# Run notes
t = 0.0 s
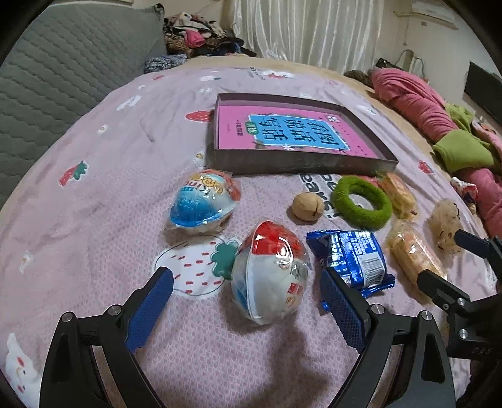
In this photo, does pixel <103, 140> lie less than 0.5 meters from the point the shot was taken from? Yes
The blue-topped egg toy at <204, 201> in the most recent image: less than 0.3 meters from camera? Yes
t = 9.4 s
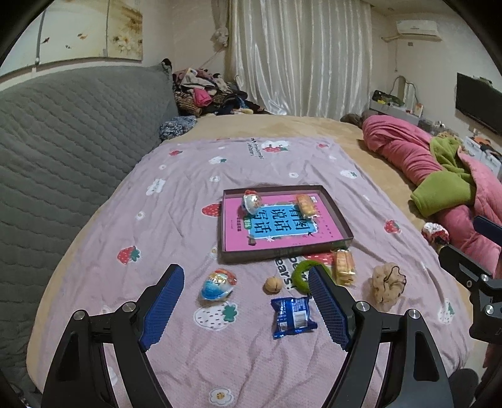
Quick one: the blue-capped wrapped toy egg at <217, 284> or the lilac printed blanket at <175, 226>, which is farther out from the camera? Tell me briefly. The lilac printed blanket.
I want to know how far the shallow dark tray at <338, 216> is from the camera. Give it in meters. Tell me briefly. Estimated at 0.481 meters.
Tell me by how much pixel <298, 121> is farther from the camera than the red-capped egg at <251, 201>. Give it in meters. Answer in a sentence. I'd say 0.861 meters.
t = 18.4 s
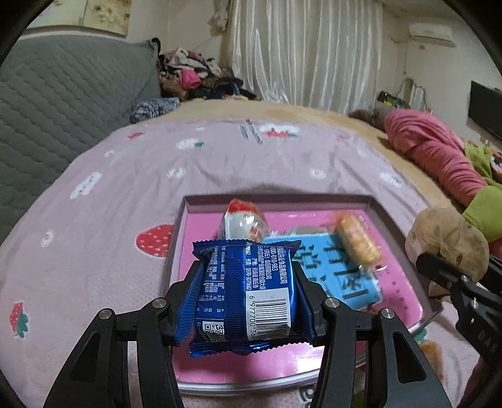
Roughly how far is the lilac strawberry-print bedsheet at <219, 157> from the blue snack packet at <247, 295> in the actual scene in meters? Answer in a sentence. It comes to 0.345 meters.
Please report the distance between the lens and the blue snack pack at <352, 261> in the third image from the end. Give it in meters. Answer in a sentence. It's roughly 0.139 meters from the lens.
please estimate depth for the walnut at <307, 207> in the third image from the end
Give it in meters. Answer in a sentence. I'd say 0.182 meters.
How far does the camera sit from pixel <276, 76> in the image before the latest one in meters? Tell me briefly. Somewhere near 2.065 meters.
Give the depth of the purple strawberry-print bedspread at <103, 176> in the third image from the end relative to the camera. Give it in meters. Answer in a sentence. The camera is 0.207 meters from the purple strawberry-print bedspread at <103, 176> in the third image from the end.
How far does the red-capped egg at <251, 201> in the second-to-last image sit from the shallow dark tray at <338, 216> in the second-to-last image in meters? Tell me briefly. Somewhere around 0.241 meters.
